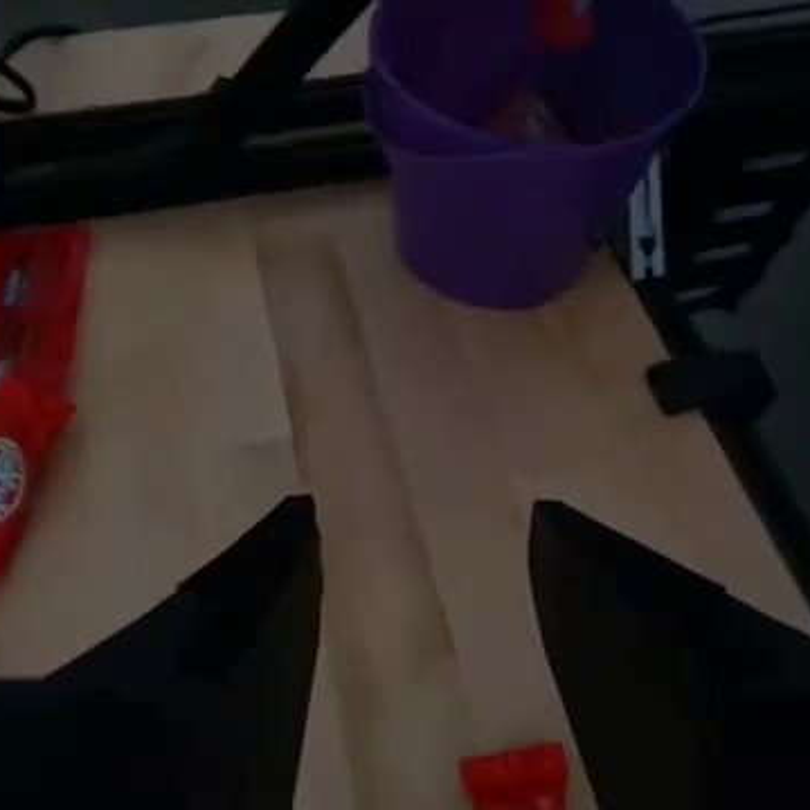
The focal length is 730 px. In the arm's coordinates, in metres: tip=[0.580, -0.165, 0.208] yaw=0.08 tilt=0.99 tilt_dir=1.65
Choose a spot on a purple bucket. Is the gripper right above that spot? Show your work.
Purple bucket: pixel (507, 203)
Going straight down, the gripper lands at: (398, 784)
Offset right in the picture ~ 0.049 m
Offset up in the picture ~ 0.211 m
Picture right, in the arm's axes = (cos(yaw), sin(yaw)) = (cos(0.08), sin(0.08)) = (0.997, 0.080)
Picture up, in the arm's axes = (-sin(yaw), cos(yaw)) = (-0.080, 0.997)
Move = offset right * picture right + offset up * picture up = 0.049 * (0.997, 0.080) + 0.211 * (-0.080, 0.997) = (0.032, 0.214) m
Goal = tip + move = (0.580, -0.165) + (0.032, 0.214) = (0.612, 0.049) m
Length of the move = sqrt(0.032**2 + 0.214**2) = 0.216 m
Lined up (within 0.02 m)? 0.216 >= 0.02, so no
